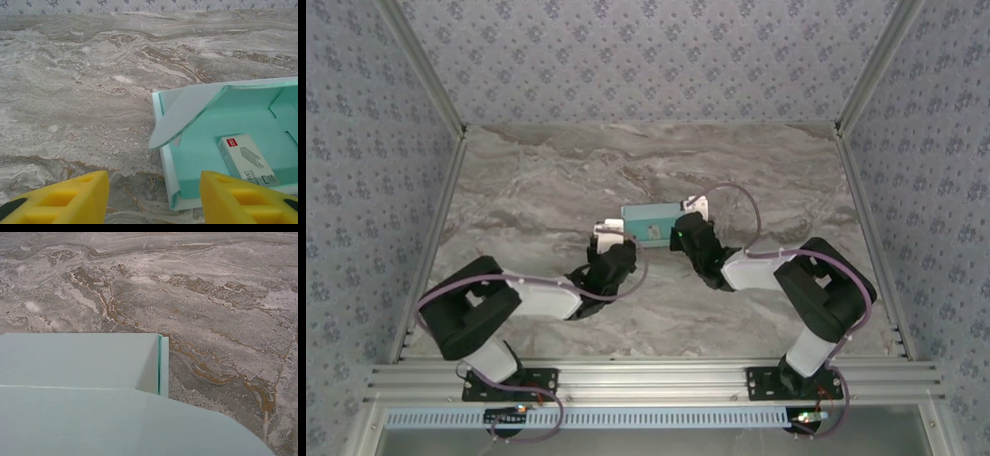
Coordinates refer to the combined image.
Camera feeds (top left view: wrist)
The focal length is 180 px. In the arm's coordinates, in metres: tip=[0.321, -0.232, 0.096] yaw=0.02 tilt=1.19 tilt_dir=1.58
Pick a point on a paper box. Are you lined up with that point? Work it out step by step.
Paper box: at (204, 149)
Going straight down, the gripper lands at: (151, 218)
Error right in the picture ≈ 0.055 m
Error up in the picture ≈ 0.064 m
Picture right, in the arm's axes = (cos(yaw), sin(yaw)) = (cos(0.02), sin(0.02)) = (1.000, 0.020)
Picture up, in the arm's axes = (-sin(yaw), cos(yaw)) = (-0.020, 1.000)
Move = error right × picture right + error up × picture up = 0.055 × (1.000, 0.020) + 0.064 × (-0.020, 1.000) = (0.054, 0.065) m
New position = tip + move = (0.321, -0.232) + (0.054, 0.065) = (0.375, -0.167) m
Distance to move = √(0.054² + 0.065²) = 0.085 m
Lined up (within 0.02 m)? 0.085 ≥ 0.02, so no
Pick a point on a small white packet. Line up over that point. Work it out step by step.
Small white packet: at (246, 159)
Going straight down, the gripper lands at: (151, 218)
Error right in the picture ≈ 0.088 m
Error up in the picture ≈ 0.045 m
Picture right, in the arm's axes = (cos(yaw), sin(yaw)) = (cos(0.02), sin(0.02)) = (1.000, 0.020)
Picture up, in the arm's axes = (-sin(yaw), cos(yaw)) = (-0.020, 1.000)
Move = error right × picture right + error up × picture up = 0.088 × (1.000, 0.020) + 0.045 × (-0.020, 1.000) = (0.087, 0.047) m
New position = tip + move = (0.321, -0.232) + (0.087, 0.047) = (0.408, -0.185) m
Distance to move = √(0.087² + 0.047²) = 0.099 m
Lined up before moving (within 0.02 m)? 0.099 ≥ 0.02, so no
